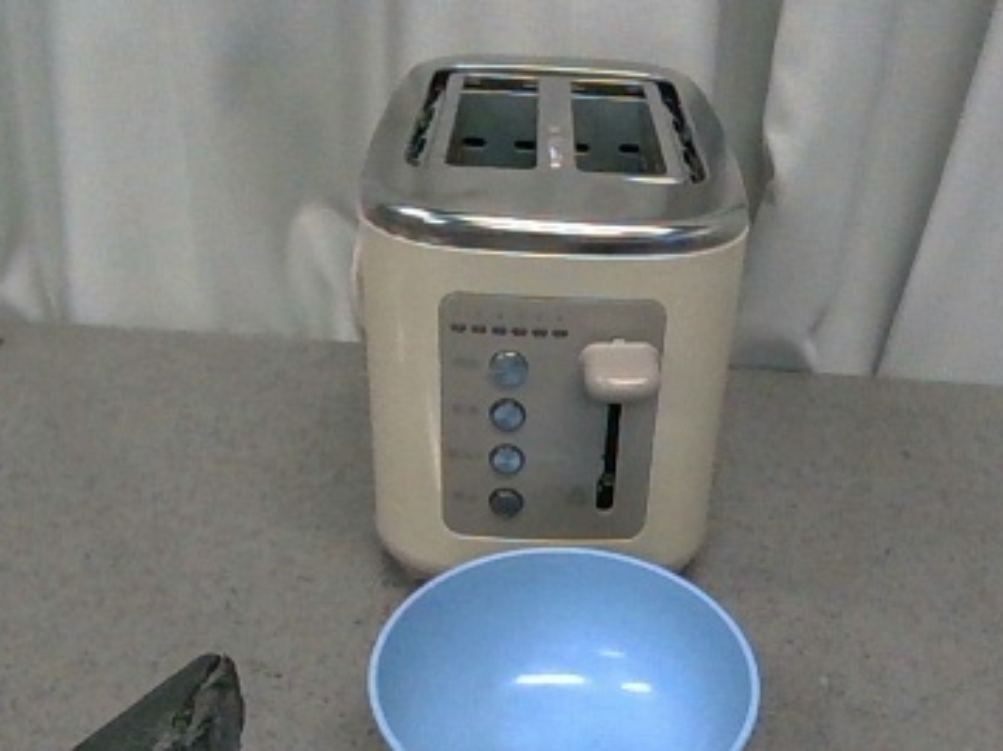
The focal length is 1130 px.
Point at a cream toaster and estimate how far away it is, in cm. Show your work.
Position in the image: (608, 232)
Endpoints: (363, 314), (733, 314)
Apparent span = 733 − 363 = 370 px
Real span ≈ 14.4 cm
Depth = focal length × real span ÷ apparent span = 1130 × 14.4 ÷ 370 = 44.0 cm
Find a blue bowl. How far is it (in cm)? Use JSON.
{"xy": [566, 693], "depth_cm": 45.3}
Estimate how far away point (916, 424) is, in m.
0.677
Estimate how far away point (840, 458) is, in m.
0.637
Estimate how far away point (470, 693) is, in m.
0.438
